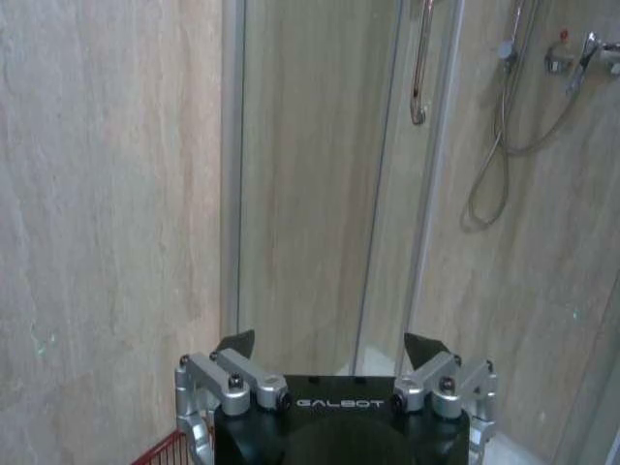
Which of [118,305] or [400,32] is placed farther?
[400,32]

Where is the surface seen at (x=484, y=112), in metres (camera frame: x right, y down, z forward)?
(0.554, -0.300, 1.017)

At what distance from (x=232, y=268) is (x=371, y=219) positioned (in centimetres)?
63.8

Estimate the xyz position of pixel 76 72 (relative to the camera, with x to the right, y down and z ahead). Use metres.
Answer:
(-0.350, -0.181, 0.463)

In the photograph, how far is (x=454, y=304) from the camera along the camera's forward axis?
3.697 ft

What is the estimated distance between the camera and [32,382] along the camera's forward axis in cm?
51.0

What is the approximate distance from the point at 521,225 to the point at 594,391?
406mm

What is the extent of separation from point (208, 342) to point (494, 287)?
0.905 m

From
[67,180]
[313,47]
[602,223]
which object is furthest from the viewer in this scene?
[602,223]

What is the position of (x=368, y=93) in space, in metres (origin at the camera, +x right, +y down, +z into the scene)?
(0.175, -0.344, 1.010)

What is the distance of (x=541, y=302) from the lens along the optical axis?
97.6 cm

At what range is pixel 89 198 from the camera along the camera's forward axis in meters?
0.510

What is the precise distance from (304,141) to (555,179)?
760 millimetres

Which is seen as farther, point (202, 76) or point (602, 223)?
point (602, 223)

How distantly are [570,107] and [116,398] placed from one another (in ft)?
4.142

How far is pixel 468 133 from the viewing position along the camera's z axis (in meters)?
1.050

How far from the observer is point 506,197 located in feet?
3.298

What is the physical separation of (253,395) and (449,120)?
3.682 ft

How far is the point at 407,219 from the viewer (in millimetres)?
1199

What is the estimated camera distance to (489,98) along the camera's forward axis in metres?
1.006

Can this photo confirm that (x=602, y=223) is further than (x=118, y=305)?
Yes

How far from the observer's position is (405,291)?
1230 millimetres

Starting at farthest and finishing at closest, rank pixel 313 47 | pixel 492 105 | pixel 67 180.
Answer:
pixel 492 105
pixel 313 47
pixel 67 180
